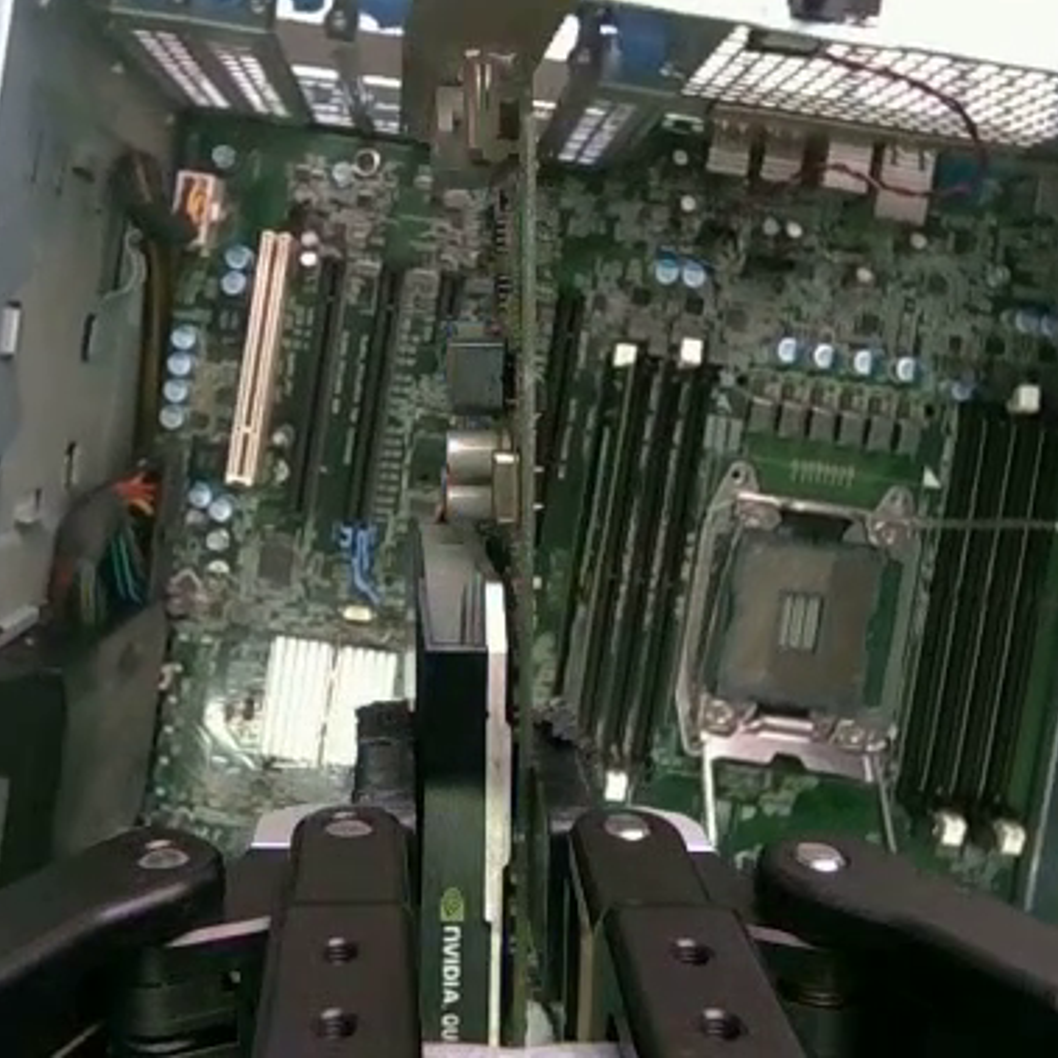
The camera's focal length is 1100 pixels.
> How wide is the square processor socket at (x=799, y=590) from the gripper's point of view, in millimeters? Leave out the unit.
53
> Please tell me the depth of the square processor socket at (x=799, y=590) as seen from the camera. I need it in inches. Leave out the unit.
15.0
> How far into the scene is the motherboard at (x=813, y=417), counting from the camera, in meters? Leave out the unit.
0.377
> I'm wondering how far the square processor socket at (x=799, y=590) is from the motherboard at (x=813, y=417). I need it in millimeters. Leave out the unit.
60
